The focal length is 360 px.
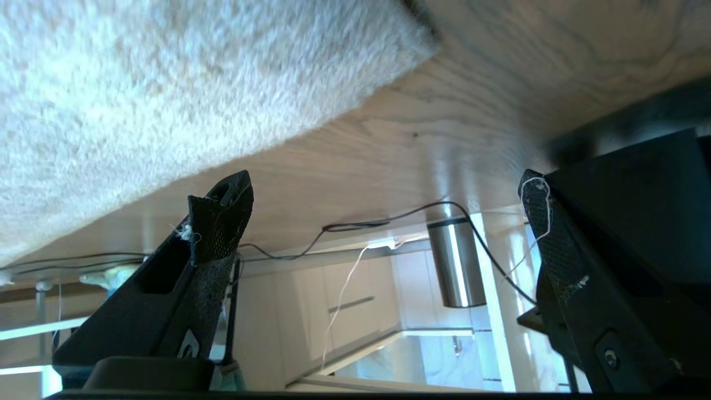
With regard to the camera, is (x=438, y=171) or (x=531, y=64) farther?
(x=438, y=171)

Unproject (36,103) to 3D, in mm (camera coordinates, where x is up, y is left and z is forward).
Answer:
(54, 164, 185)

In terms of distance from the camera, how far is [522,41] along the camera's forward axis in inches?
9.13

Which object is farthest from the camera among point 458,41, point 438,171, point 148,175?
point 438,171

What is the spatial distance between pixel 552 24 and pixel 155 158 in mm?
291

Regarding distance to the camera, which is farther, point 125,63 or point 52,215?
point 52,215

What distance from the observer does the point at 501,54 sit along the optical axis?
0.792 feet

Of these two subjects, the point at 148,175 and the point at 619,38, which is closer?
the point at 619,38

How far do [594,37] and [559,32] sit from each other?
0.034 meters

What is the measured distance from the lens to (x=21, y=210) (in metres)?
0.350

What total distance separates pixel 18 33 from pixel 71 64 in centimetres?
2.1

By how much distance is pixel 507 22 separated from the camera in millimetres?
207

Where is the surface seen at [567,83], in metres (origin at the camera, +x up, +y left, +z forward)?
(0.106, -0.183, 0.306)

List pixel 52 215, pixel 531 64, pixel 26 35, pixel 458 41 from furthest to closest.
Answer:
pixel 52 215 → pixel 531 64 → pixel 458 41 → pixel 26 35

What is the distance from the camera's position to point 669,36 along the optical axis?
25.7cm

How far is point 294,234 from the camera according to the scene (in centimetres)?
96.9

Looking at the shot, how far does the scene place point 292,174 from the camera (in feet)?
1.402

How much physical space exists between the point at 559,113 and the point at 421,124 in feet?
0.516

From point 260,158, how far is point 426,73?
0.595ft

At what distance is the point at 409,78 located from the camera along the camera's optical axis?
0.819 feet

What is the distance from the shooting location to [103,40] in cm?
15.0

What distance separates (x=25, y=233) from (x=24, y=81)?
1.283 feet

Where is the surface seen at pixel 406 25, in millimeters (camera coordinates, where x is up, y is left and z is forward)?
(90, -26, 178)
